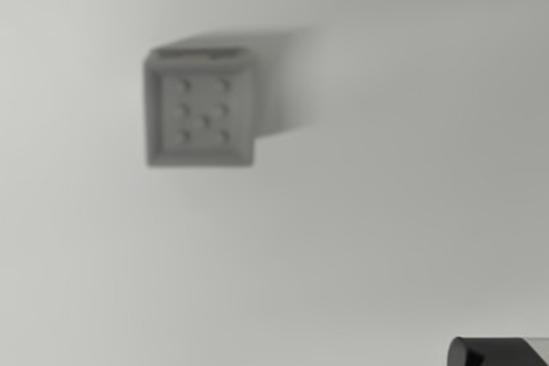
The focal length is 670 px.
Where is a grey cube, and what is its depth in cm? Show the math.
Pixel: (201, 87)
Edge pixels: (147, 107), (254, 107)
Span in pixels = 254 - 147 = 107 px
Real span ≈ 5.3 cm
Distance from the camera = focal length · real span / span in pixels = 670 · 5.3 / 107 = 33.2 cm
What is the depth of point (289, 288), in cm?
41.2
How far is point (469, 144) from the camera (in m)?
0.385
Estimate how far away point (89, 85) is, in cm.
37.7
